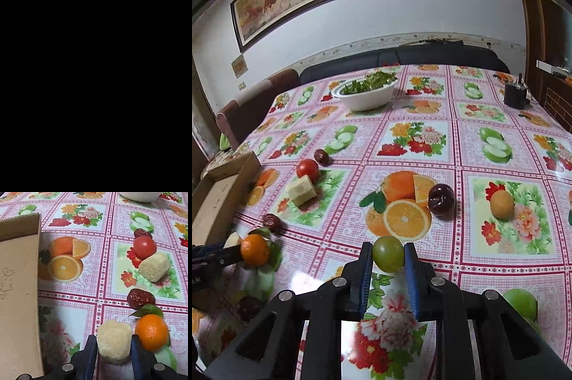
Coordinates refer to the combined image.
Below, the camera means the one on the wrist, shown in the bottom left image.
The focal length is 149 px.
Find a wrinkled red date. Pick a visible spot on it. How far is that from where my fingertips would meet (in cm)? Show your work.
Where the fingertips would meet: pixel (112, 339), depth ≈ 13.1 cm
Wrinkled red date: pixel (140, 298), depth ≈ 15.2 cm
Ahead = object depth - fingertip depth = 15.2 - 13.1 = 2.1 cm
Right of the fingertips ≈ 2.9 cm
Down from the fingertips ≈ -3.8 cm
Distance = √(ahead² + right² + down²) = √(2.1² + 2.9² + (-3.8)²) = 5.2 cm
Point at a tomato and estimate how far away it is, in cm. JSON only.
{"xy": [144, 246], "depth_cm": 18.8}
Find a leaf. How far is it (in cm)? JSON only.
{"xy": [153, 309], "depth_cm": 14.4}
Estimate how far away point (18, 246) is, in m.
0.181
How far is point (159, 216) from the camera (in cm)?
28.3
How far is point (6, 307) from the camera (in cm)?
13.3
